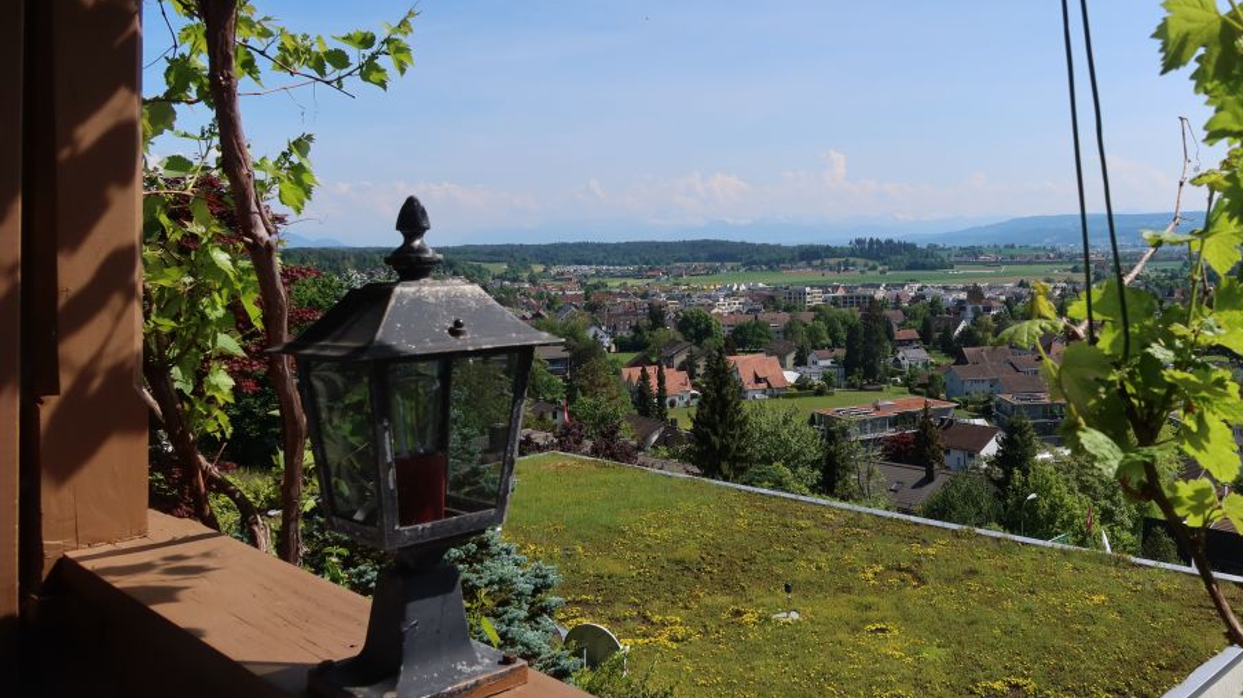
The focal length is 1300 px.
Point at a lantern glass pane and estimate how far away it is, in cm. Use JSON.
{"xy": [418, 440], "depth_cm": 109.6}
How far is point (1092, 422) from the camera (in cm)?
104.7
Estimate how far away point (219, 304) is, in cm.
118.4
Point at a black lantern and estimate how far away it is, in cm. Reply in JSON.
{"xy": [417, 469], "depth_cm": 109.5}
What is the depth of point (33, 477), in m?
1.118
